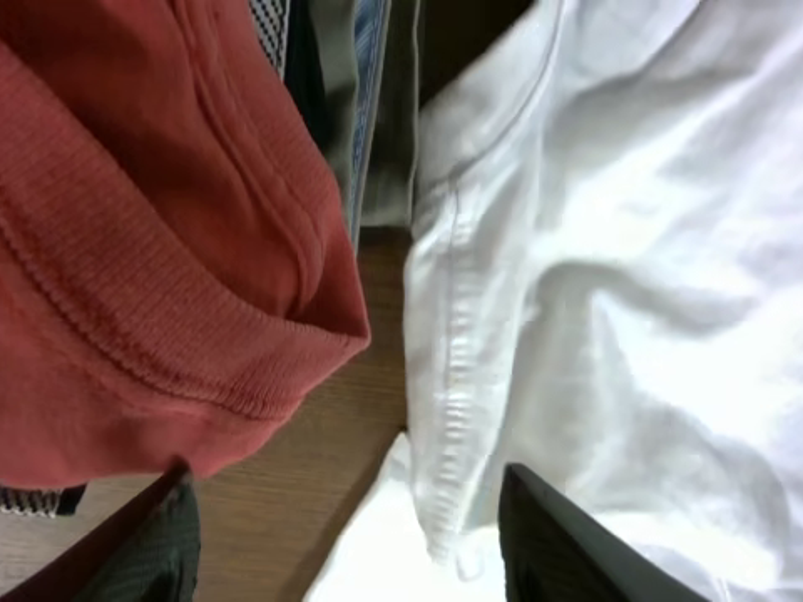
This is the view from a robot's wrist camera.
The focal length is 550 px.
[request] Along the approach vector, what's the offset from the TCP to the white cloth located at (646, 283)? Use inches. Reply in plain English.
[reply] The forward distance from the fingertips along the gripper's axis to the white cloth located at (646, 283) is 4.1 in.
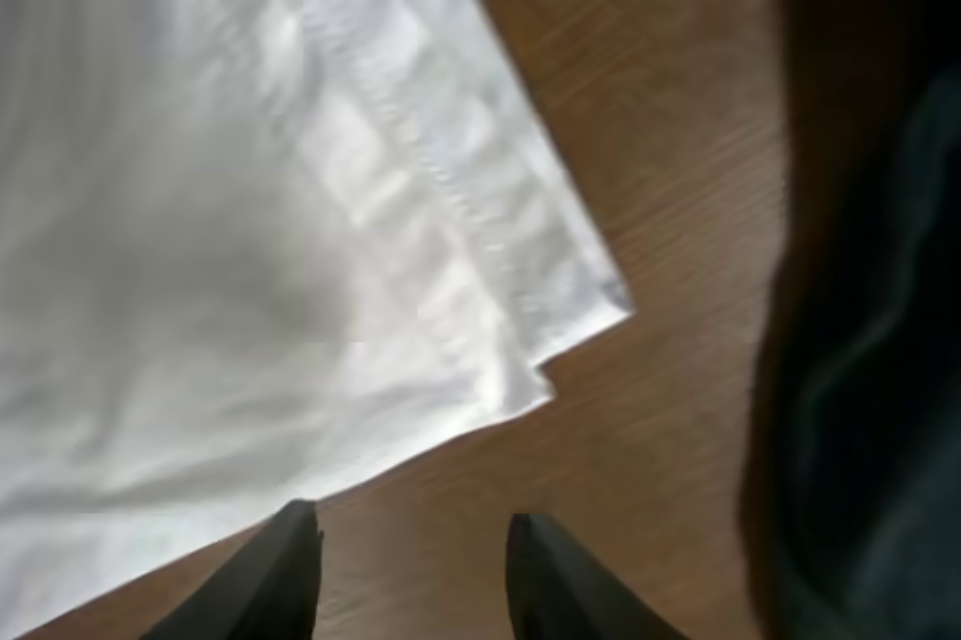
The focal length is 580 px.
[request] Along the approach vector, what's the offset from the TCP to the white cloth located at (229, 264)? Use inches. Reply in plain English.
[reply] The forward distance from the fingertips along the gripper's axis to the white cloth located at (229, 264) is 3.1 in.
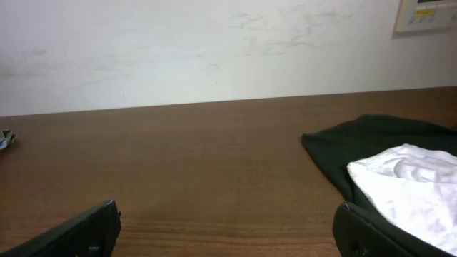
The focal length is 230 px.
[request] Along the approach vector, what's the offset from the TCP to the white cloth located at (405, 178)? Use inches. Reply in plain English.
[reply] The forward distance from the fingertips along the gripper's axis to the white cloth located at (405, 178) is 7.0 in.
